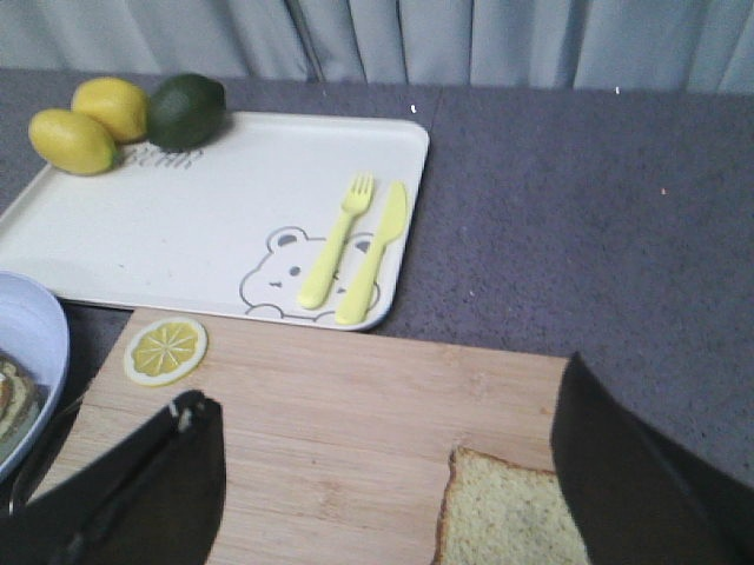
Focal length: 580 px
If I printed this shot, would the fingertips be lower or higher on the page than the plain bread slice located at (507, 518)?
higher

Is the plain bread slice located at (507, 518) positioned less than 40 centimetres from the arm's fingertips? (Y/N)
Y

